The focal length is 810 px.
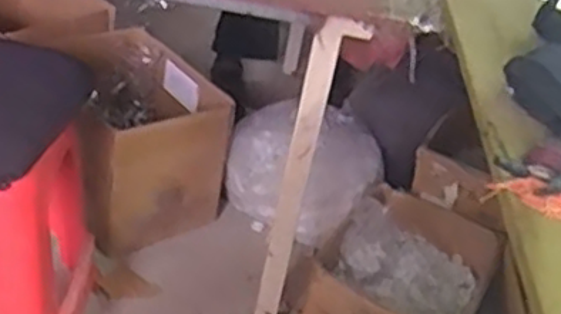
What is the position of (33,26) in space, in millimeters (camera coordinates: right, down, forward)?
(-554, -294, 1840)

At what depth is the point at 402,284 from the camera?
5.195ft

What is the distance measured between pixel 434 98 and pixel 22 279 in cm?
95.8

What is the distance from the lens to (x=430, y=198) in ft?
5.639

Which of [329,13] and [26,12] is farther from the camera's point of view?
[26,12]

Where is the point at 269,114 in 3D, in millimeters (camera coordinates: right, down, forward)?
(-24, -95, 1809)

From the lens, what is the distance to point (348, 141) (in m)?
1.730

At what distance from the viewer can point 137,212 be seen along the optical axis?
159.4cm

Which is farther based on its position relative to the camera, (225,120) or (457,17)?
(225,120)

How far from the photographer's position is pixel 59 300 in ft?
4.286

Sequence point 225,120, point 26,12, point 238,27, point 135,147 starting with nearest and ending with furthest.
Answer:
1. point 135,147
2. point 225,120
3. point 26,12
4. point 238,27

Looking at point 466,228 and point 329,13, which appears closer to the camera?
point 329,13

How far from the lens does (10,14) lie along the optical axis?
5.989 feet

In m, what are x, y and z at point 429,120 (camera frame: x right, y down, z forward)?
(0.329, -0.082, 1.786)

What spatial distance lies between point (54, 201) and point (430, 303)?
2.425ft

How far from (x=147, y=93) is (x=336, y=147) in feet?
1.429

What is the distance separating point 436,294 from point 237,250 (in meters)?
0.428

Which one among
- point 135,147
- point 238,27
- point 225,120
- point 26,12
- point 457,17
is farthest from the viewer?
point 238,27

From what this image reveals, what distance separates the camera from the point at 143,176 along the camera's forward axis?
61.41 inches

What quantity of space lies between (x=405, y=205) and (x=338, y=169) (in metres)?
0.164

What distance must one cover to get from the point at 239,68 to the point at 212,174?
0.630m

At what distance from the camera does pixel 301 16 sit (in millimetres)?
1195

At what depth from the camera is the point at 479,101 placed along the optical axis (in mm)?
838
